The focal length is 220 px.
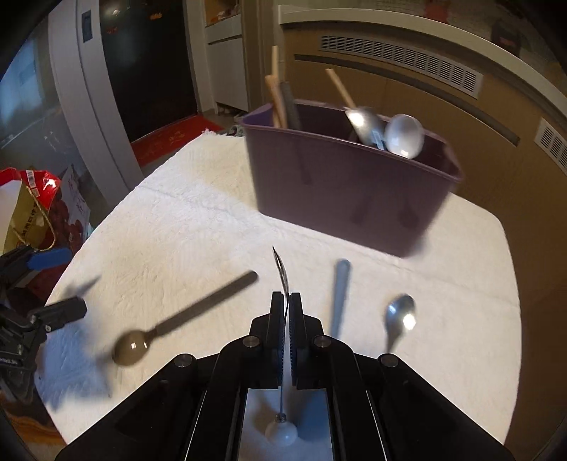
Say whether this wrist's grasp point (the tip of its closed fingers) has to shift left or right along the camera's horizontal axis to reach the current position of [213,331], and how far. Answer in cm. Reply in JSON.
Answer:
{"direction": "left", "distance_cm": 5.9}

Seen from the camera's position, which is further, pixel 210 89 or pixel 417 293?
pixel 210 89

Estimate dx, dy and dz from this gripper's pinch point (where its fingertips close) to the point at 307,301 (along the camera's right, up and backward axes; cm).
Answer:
(1.8, -1.4, -4.7)

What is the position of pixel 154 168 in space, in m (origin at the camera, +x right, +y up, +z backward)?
(-0.921, 0.511, -1.286)

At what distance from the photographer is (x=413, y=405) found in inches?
1.70

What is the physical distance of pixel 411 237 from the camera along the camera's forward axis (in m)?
0.176

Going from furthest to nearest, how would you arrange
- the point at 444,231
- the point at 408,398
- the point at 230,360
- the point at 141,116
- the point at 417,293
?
the point at 141,116 > the point at 444,231 > the point at 417,293 > the point at 230,360 > the point at 408,398

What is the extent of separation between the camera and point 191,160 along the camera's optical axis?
0.322 metres

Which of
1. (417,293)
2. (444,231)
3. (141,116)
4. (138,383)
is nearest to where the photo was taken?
(138,383)

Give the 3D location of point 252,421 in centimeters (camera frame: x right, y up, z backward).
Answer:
(-2.3, -13.0, -11.6)

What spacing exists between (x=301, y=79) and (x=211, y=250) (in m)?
0.899

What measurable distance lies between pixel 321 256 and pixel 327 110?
0.148 metres

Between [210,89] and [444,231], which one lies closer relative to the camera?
[444,231]

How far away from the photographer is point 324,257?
0.203m

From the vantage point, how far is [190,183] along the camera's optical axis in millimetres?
282

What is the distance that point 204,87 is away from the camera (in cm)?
167.7

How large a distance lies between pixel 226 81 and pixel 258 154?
1866mm

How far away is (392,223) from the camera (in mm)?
175

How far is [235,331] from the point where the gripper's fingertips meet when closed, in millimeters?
63

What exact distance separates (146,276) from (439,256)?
315 mm

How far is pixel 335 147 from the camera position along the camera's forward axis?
14.3 centimetres

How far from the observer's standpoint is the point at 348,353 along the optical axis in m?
0.070

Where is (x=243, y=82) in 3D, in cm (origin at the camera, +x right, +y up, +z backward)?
(-30.7, 117.8, -130.2)

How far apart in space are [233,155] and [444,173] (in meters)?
0.292

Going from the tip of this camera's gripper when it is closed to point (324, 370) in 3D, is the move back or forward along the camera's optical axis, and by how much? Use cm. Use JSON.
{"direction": "back", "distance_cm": 5.9}

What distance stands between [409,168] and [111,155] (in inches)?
36.53

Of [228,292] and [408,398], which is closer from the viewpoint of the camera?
[408,398]
